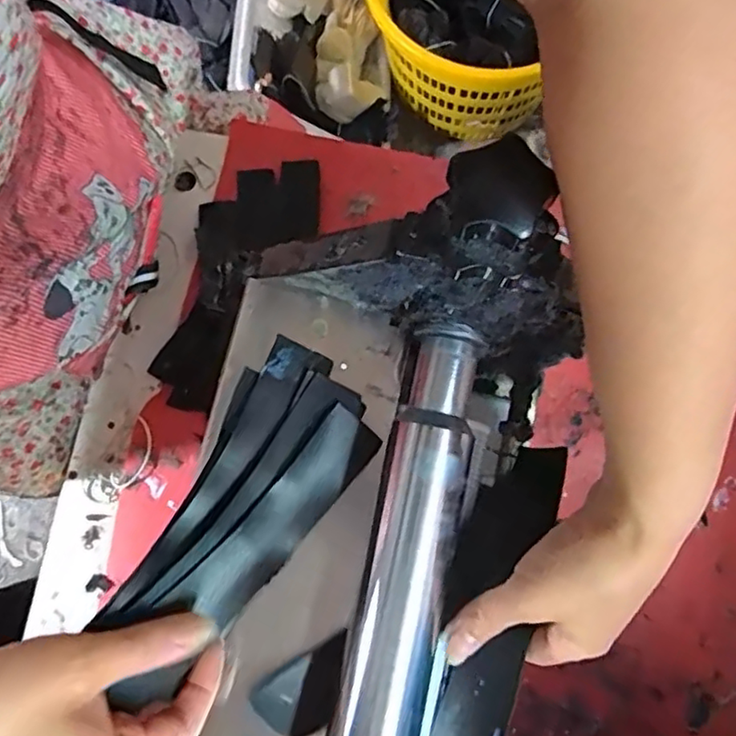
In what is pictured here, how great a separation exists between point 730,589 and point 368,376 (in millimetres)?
375

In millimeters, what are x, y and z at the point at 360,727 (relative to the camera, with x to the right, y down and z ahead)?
(-3, 165, 283)

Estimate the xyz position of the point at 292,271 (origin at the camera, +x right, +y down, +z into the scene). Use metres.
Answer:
(-0.039, -0.050, 0.321)

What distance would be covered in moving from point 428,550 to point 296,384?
11.4 cm

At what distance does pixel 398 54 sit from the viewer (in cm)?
120.4

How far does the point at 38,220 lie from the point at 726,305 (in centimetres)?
32.6

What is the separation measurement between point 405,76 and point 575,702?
118.0cm

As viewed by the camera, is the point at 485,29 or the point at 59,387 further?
the point at 485,29

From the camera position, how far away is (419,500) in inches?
11.41

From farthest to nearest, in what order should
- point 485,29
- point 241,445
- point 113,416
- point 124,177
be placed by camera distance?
point 485,29
point 113,416
point 124,177
point 241,445

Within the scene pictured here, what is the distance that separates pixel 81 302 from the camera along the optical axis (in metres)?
0.425

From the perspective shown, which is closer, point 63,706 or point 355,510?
point 63,706

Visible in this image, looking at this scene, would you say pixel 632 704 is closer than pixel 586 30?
No

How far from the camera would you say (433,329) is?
305 mm

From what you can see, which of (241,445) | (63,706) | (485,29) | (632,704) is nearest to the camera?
(63,706)

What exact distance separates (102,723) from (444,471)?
17.8 cm

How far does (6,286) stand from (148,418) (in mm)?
227

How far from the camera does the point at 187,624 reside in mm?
281

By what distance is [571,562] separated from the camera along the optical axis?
25.2cm

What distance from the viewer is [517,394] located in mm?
366

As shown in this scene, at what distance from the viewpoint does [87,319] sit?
17.24 inches

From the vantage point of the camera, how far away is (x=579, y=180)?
182mm

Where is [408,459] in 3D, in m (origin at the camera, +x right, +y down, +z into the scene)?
(0.020, 0.044, 0.296)
